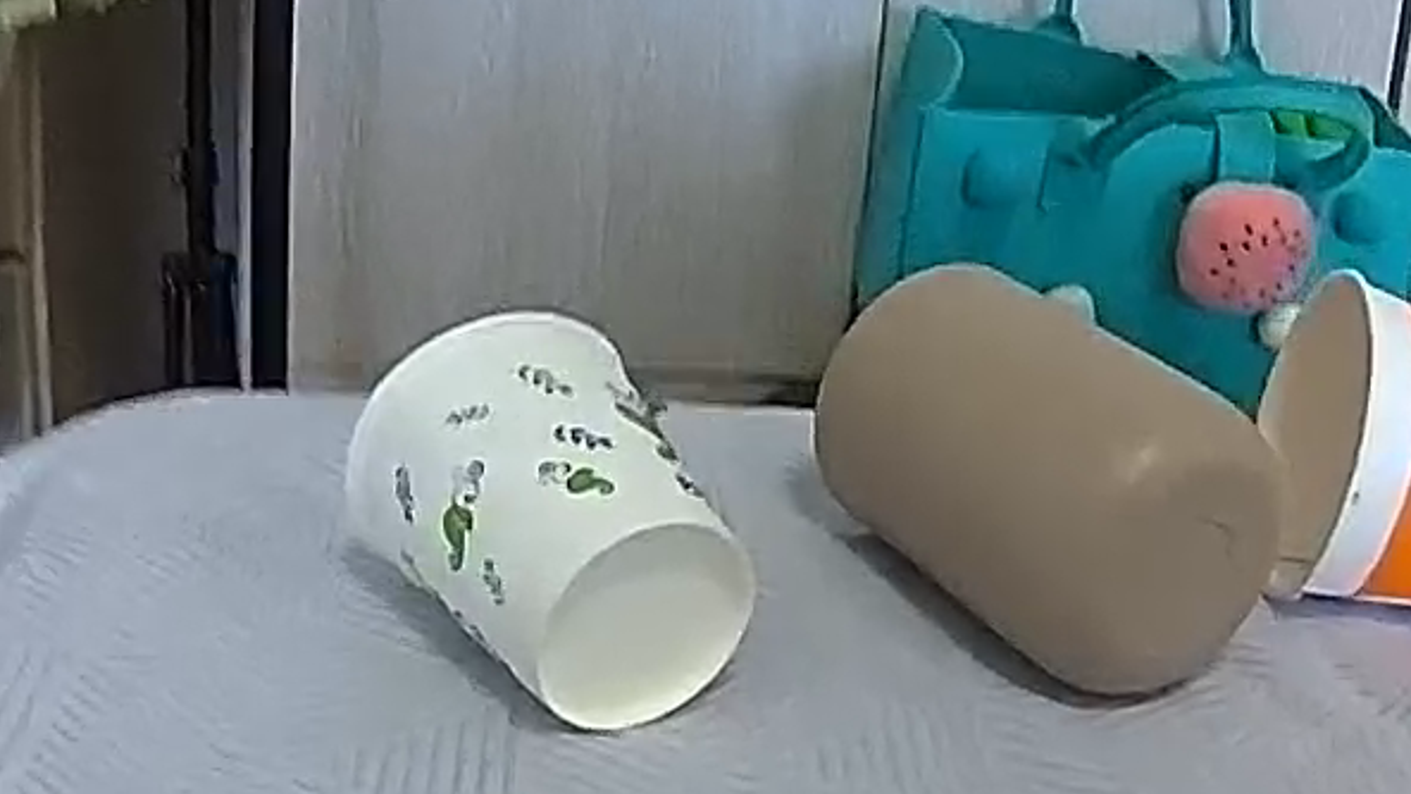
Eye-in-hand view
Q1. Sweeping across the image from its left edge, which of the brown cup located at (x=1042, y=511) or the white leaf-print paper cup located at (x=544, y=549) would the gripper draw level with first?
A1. the white leaf-print paper cup

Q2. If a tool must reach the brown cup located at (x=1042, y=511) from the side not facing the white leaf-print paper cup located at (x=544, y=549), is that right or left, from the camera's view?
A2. right

